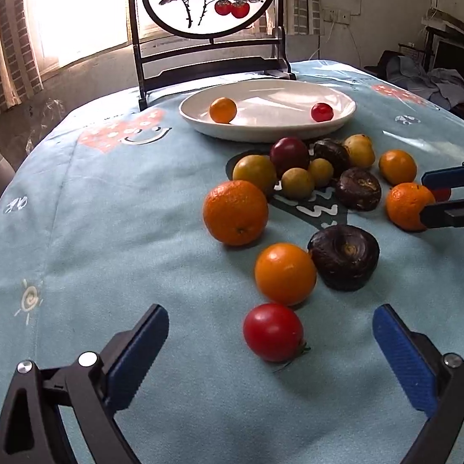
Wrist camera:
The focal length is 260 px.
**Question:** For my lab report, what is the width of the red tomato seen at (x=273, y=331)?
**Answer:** 2.9 centimetres

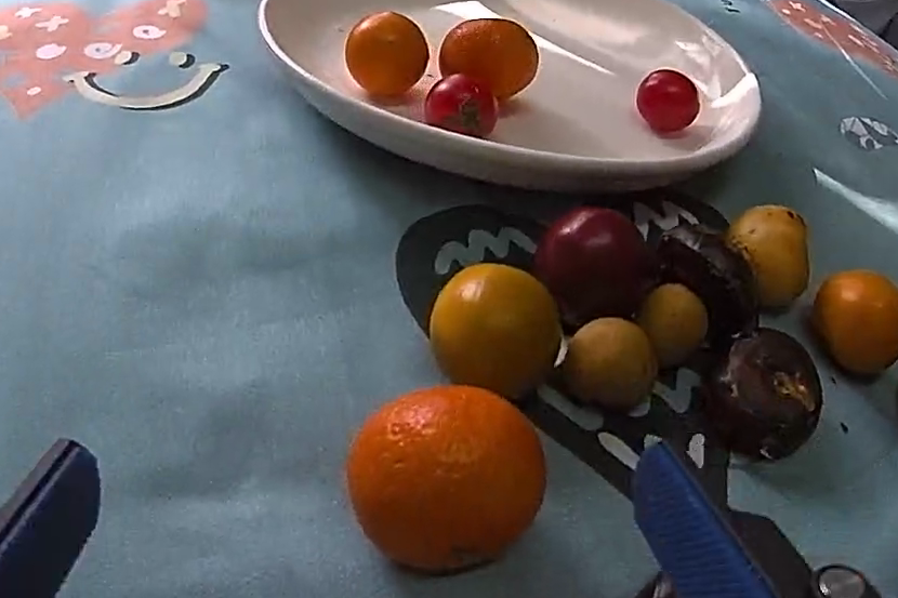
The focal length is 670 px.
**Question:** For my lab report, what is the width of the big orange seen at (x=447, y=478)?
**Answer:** 4.4 centimetres

